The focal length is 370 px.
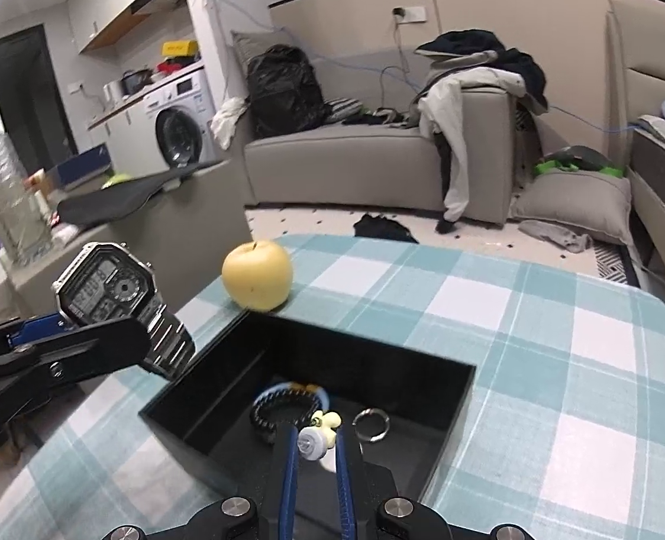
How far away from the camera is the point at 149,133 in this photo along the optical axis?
7.107 ft

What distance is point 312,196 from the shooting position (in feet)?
5.19

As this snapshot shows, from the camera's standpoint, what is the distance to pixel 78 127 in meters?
2.51

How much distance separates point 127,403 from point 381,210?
1309 millimetres

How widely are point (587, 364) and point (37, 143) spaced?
4.11 m

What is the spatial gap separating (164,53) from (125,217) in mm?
2154

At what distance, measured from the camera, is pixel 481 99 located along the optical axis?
1.03m

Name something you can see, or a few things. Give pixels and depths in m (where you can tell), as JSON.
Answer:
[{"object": "small white charm", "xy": [314, 444]}, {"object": "black tray", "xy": [449, 398], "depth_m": 0.206}, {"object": "steel watch", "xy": [112, 291], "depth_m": 0.123}, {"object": "yellow apple", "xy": [257, 274], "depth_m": 0.353}]

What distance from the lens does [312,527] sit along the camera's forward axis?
0.13 metres

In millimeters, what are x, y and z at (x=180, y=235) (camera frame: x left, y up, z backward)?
(205, 53, -469)

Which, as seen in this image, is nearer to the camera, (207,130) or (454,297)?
(454,297)

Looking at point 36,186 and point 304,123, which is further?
point 304,123

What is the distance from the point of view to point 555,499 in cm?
16.4

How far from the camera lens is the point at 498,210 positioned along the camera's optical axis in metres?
1.22

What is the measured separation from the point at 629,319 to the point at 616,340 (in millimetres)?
49

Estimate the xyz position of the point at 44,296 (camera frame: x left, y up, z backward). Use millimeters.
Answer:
(328, -13, -321)

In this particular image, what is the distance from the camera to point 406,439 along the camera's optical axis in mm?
226

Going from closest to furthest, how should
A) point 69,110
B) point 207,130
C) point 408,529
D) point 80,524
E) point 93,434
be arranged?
point 408,529
point 80,524
point 93,434
point 207,130
point 69,110
